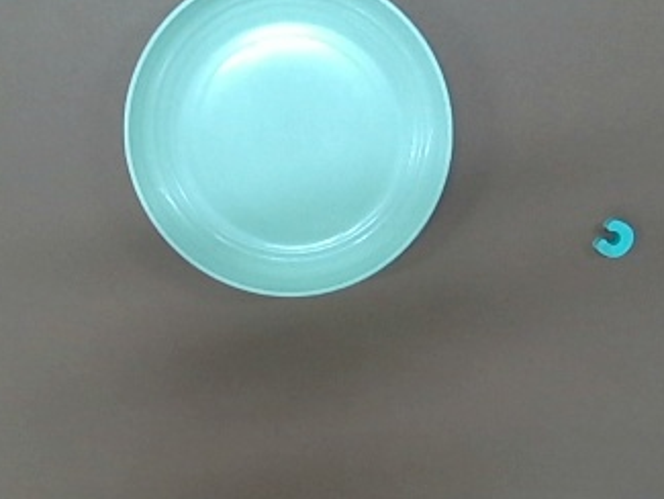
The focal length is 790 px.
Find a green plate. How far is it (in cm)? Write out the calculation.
Position in the image: (293, 119)
Endpoints: (125, 130), (450, 130)
Span in pixels = 450 − 125 = 325 px
True span ≈ 19.6 cm
Distance = focal length × true span / span in pixels = 790 × 19.6 / 325 = 47.6 cm
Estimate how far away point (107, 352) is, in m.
0.54
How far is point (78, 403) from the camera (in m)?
0.55
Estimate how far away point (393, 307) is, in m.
0.53
